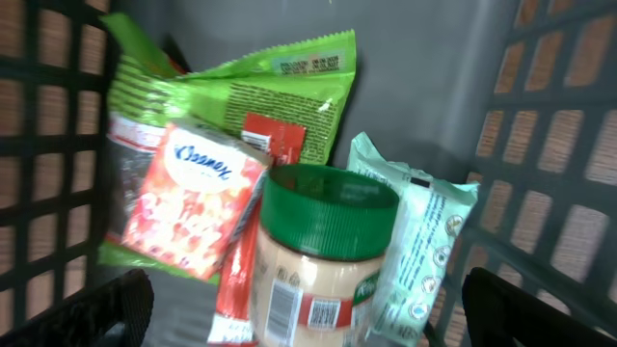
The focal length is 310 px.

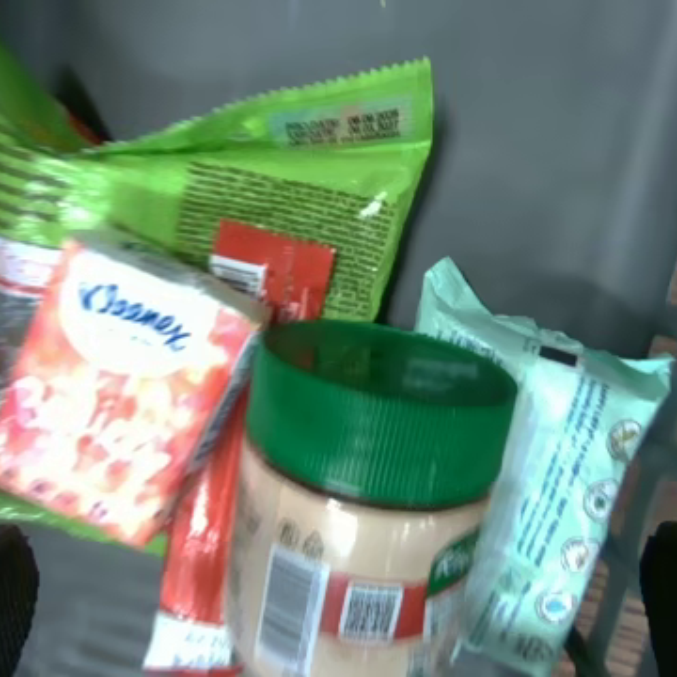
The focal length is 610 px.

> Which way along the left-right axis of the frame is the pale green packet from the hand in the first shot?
right
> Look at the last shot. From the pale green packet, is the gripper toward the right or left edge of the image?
left
